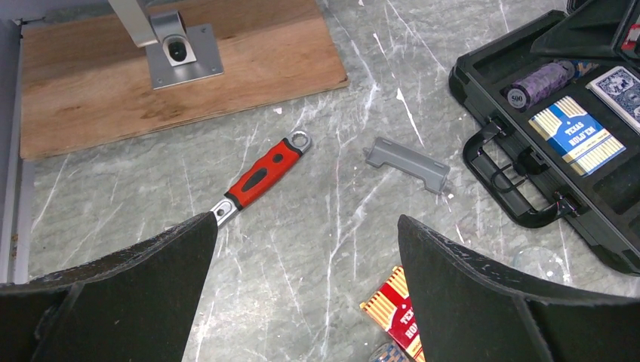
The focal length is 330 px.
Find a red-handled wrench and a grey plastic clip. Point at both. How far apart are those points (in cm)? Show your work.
Red-handled wrench: pixel (272, 166), depth ≈ 41.0 cm
Grey plastic clip: pixel (387, 152), depth ≈ 43.1 cm
Difference in the image plane ≈ 15.1 cm
Depth difference = 43.1 - 41.0 = 2.1 cm
Distance = √(difference in the image plane² + depth difference²) = √(15.1² + 2.1²) = 15.2 cm
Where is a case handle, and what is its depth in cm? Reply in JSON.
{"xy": [532, 219], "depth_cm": 39.0}
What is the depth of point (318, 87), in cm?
46.3
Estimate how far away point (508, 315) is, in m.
0.06
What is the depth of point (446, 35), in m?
0.52
